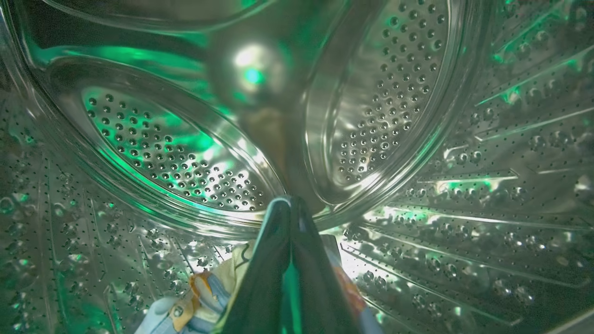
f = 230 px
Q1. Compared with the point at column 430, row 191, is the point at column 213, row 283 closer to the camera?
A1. yes

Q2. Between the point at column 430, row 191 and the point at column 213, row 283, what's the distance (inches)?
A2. 10.9

